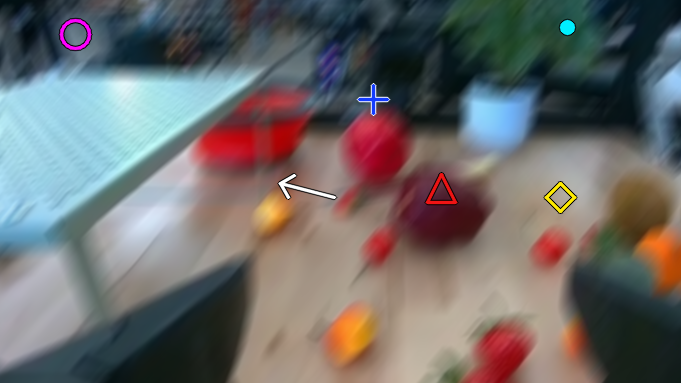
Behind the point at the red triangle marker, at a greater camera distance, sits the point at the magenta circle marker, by 3.394 m.
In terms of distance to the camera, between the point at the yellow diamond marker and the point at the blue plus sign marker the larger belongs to the point at the blue plus sign marker.
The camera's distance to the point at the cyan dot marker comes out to 0.557 m.
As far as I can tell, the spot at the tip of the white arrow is 0.556 m from the camera.
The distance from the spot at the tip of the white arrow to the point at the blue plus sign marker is 0.267 m.
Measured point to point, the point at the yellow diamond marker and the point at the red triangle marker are 0.184 m apart.
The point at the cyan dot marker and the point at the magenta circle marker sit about 4.182 m from each other.
